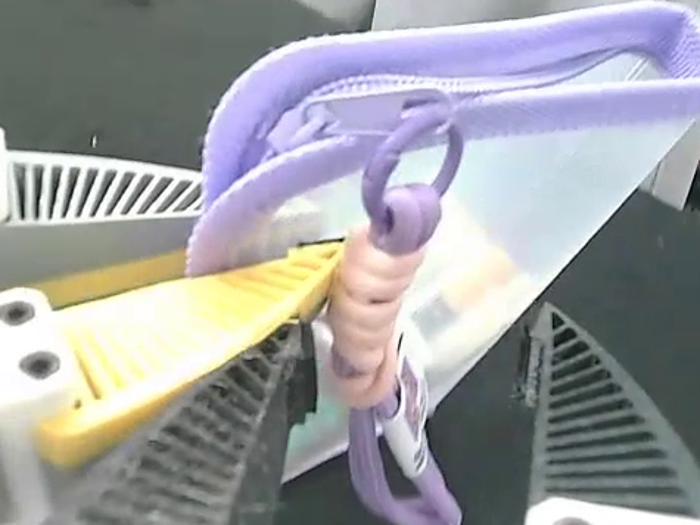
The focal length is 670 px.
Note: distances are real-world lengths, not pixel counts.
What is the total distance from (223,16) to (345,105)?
40.9 centimetres

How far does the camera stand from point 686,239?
0.392 meters

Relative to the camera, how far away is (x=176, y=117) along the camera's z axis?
0.407 meters

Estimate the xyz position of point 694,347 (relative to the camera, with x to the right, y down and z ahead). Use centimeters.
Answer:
(17.6, 4.3, 34.3)

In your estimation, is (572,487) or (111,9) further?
(111,9)

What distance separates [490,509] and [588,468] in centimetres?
21.1

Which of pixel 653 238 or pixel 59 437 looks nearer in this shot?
pixel 59 437

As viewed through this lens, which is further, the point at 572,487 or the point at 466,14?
the point at 466,14

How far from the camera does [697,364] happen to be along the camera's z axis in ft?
1.105

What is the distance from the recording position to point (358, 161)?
0.415 ft

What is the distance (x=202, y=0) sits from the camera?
502mm

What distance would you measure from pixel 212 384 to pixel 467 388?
8.92 inches

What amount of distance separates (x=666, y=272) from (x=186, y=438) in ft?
1.128

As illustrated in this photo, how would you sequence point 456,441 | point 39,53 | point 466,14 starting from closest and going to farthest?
point 456,441 → point 39,53 → point 466,14

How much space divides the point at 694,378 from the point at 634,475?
0.908 feet

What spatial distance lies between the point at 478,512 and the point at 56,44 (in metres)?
0.385

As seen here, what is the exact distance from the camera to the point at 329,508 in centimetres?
27.8

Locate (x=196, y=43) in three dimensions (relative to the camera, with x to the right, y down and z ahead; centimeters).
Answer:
(-10.7, -15.3, 46.3)

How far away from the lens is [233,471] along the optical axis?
92 mm

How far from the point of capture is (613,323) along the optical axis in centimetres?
34.7

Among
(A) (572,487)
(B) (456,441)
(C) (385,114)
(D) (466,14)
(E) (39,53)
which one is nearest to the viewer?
(A) (572,487)

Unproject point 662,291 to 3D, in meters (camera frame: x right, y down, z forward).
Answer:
(0.170, 0.016, 0.365)

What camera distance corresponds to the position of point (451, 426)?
1.003 ft
